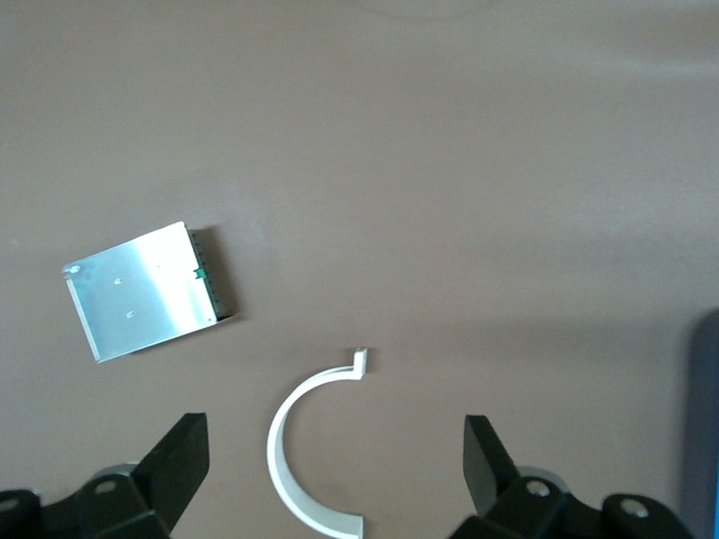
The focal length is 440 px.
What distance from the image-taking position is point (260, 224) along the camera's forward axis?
1.389 feet

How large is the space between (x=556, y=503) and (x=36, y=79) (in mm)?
567

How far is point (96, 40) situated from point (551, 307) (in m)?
0.51

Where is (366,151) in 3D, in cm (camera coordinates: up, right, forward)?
(11.5, 0.3, 40.5)

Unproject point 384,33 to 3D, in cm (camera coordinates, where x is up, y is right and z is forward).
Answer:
(22.0, 2.0, 39.5)

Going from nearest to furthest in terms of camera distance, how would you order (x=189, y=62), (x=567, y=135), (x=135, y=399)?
(x=567, y=135) → (x=189, y=62) → (x=135, y=399)

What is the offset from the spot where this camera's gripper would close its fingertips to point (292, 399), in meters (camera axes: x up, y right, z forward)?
(-0.055, -0.056, 0.243)

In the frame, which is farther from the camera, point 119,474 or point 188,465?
point 188,465

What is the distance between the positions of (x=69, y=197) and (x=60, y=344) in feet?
0.51

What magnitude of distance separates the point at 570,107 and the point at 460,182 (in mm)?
115

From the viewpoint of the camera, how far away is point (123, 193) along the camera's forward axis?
43.8cm

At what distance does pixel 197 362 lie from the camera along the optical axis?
0.44m

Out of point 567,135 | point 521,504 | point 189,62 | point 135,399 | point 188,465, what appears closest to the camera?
point 521,504

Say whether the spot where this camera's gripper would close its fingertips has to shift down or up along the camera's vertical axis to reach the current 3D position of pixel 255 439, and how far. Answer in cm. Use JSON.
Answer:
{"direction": "down", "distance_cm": 10.6}

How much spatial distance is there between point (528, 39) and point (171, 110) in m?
0.34

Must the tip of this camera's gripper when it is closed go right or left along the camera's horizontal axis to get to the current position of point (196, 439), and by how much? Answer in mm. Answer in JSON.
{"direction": "left", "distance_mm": 44}

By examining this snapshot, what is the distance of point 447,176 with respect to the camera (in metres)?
0.40

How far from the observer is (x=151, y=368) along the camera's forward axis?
45.0 centimetres

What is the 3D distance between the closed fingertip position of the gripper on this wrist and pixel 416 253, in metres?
0.26

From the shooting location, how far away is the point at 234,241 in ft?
1.40

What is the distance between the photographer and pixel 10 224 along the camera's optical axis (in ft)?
1.50

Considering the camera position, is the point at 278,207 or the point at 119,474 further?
the point at 278,207

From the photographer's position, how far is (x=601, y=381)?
15.58 inches

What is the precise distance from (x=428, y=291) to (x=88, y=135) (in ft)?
1.23

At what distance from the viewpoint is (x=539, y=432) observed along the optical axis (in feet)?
1.33

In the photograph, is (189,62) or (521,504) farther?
(189,62)

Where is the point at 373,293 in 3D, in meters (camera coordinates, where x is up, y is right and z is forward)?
(-0.018, 0.010, 0.415)
